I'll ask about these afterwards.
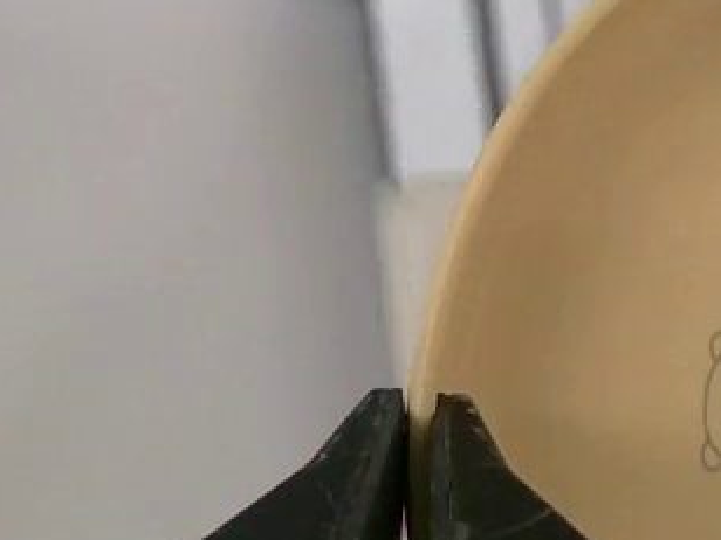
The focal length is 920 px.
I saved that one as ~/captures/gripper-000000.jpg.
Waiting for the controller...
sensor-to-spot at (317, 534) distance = 3.4 in
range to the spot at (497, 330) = 6.1 in
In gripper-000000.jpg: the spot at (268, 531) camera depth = 3.4 in
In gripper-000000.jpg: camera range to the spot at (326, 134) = 29.6 in
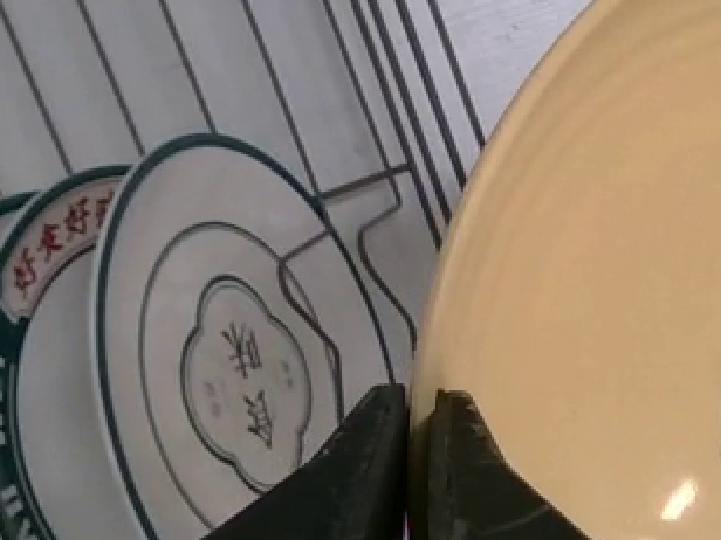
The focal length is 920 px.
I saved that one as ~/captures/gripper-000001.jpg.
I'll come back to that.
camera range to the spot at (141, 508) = 9.6 in
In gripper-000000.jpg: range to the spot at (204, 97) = 27.6 in
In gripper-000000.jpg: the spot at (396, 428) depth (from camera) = 5.0 in
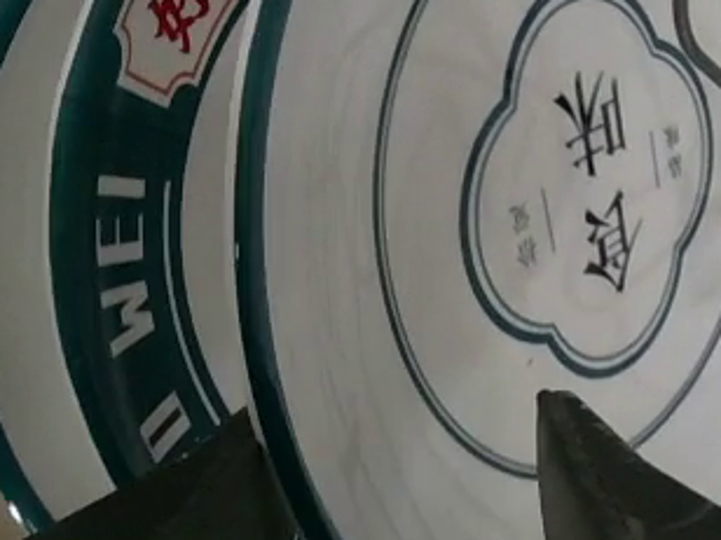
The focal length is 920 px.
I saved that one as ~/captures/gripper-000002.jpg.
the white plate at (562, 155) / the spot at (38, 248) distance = 3.6 in
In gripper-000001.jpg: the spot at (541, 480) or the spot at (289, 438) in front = the spot at (541, 480)
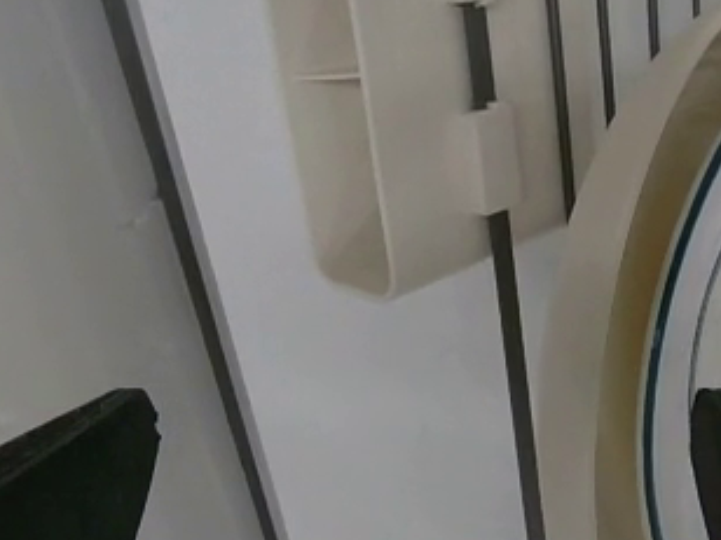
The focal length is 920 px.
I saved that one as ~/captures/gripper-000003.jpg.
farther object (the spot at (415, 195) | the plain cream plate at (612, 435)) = the spot at (415, 195)
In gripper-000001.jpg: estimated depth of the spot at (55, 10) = 15.5 in
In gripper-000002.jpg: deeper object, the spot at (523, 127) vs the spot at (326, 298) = the spot at (523, 127)
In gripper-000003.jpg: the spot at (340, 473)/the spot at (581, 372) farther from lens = the spot at (340, 473)
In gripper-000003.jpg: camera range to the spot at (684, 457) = 8.4 in
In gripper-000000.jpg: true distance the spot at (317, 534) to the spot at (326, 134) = 26.8 in
